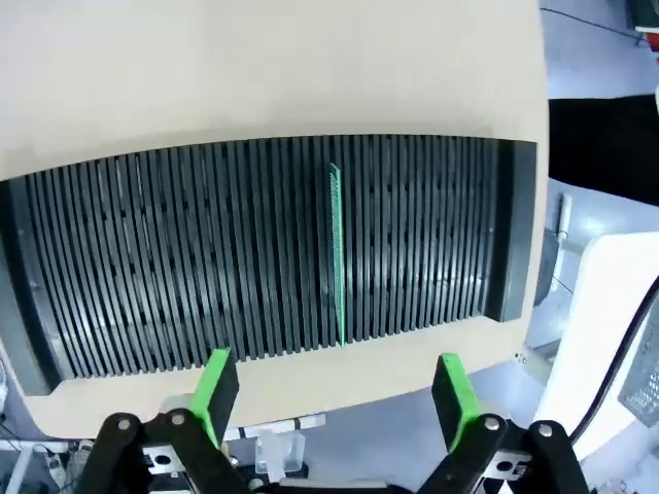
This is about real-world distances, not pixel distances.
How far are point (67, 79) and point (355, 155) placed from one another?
241 millimetres

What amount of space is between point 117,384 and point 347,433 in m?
1.546

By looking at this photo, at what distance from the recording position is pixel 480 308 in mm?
354

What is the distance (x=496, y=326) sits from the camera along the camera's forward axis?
0.405 metres

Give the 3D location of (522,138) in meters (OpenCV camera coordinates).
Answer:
(0.206, -0.126, 0.340)

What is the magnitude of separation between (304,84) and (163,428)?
10.15 inches

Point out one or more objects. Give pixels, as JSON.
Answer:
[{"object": "BCB", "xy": [337, 252]}]

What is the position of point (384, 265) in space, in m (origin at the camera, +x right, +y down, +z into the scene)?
(0.048, 0.007, 0.311)

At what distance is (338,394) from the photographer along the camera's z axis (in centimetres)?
36.4

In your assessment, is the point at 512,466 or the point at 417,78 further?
the point at 417,78

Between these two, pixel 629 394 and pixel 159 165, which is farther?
pixel 629 394

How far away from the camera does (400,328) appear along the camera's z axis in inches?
13.18

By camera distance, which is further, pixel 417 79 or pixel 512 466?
pixel 417 79

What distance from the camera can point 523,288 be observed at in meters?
0.337

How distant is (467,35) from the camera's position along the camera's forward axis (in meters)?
0.292

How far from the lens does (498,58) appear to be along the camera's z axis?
0.307 m

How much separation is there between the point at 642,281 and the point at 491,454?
71.1 cm

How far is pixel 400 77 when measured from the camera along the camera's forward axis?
288 millimetres
